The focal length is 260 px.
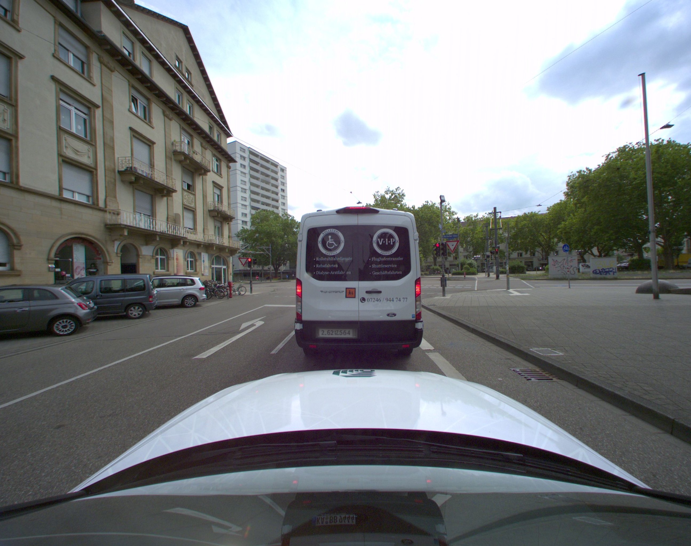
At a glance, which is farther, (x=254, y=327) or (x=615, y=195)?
(x=615, y=195)

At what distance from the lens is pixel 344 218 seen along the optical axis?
4.04 meters

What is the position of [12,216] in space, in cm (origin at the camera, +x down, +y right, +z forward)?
(-234, -1455, 1113)

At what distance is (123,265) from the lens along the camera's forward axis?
17667mm

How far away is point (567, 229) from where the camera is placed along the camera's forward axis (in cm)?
4944

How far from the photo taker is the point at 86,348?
6.31 m

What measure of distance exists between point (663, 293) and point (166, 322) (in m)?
19.6

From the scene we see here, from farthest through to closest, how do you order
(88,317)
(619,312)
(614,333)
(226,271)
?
(226,271) → (88,317) → (619,312) → (614,333)

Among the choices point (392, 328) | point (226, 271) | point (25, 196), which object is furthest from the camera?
point (226, 271)

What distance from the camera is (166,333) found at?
7553mm

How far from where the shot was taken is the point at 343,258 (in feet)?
12.8

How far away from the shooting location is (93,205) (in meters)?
14.9

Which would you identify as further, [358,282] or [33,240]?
[33,240]

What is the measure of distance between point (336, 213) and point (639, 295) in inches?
527

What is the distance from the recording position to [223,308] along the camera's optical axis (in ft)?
42.4

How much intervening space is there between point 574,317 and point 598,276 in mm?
22189

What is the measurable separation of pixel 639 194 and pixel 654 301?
146 ft

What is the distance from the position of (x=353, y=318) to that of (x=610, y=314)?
24.5 feet

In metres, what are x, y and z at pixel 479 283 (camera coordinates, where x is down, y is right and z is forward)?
(1.09, 11.75, 23.45)

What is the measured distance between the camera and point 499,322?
676cm

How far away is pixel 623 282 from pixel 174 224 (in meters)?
35.2

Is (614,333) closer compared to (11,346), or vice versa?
(614,333)

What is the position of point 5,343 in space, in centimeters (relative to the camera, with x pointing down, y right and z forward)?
(189, -920, 691)
